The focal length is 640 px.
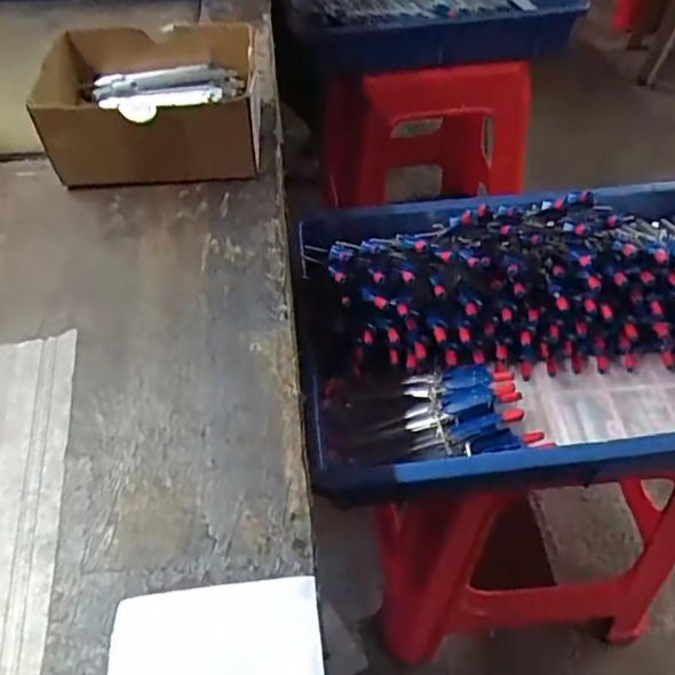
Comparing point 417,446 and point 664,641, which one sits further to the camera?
point 664,641

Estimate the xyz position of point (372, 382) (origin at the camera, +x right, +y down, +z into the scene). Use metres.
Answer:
(0.030, 0.038, 0.545)

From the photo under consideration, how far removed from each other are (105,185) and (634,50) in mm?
1870

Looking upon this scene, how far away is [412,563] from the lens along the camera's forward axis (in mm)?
769

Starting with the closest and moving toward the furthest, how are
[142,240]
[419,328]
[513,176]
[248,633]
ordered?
[248,633] → [142,240] → [419,328] → [513,176]

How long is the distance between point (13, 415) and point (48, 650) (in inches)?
5.46

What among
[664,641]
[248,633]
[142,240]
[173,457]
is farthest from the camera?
[664,641]

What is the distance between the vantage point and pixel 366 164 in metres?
1.44

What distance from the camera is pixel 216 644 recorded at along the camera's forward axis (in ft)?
0.96

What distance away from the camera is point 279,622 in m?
0.30

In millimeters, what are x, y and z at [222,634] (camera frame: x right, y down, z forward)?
(-53, 136, 296)

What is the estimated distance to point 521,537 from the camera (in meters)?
0.90

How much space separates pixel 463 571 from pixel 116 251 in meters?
0.55

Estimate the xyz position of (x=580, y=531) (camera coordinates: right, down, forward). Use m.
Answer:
(0.371, 0.296, 0.976)

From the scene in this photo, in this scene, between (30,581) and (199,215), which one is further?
(199,215)

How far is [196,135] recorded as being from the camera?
0.47 meters

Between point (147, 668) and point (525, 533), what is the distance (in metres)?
0.72

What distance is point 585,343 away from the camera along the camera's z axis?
569mm

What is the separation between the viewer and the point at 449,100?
3.005 ft

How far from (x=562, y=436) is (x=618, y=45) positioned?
65.76 inches

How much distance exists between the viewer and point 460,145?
120.6cm

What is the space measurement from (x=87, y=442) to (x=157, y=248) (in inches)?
6.15

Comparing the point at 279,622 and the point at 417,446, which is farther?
the point at 417,446
